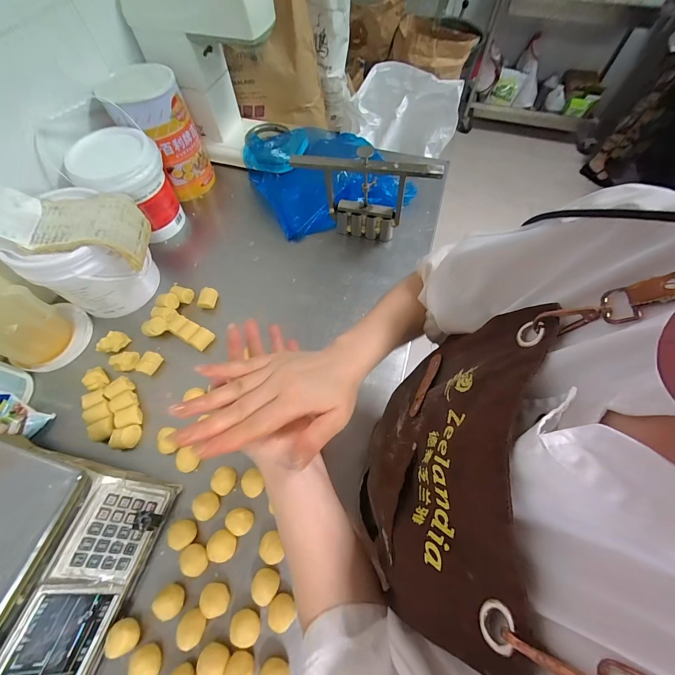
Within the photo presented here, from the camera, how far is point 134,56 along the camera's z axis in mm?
740

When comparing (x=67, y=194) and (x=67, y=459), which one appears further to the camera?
(x=67, y=194)

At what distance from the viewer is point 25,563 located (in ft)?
1.346

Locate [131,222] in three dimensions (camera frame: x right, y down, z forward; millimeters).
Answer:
(-412, -229, 609)

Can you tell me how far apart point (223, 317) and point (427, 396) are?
59.9cm

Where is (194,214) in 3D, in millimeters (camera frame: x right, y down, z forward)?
(-409, -354, 875)

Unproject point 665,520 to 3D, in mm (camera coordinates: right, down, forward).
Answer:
(133, 75, 124)

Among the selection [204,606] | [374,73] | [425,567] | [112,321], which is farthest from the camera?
[374,73]

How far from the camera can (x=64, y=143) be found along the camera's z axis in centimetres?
65.5

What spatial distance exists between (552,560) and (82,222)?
0.786m

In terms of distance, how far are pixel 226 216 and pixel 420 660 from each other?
3.073 ft

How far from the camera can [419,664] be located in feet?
0.652

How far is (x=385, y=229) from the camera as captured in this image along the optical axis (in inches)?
31.28

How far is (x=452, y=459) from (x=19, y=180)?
0.960 m

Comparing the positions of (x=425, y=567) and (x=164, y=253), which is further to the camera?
(x=164, y=253)

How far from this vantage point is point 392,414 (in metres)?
0.373

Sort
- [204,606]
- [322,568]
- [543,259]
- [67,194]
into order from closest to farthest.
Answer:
[543,259] → [322,568] → [204,606] → [67,194]

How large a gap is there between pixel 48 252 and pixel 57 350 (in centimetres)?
21.6

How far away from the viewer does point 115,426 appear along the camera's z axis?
1.894 ft

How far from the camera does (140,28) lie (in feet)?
2.325

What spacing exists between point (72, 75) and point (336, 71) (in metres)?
0.942

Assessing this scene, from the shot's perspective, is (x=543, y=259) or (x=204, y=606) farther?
(x=204, y=606)

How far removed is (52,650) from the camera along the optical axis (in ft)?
1.345
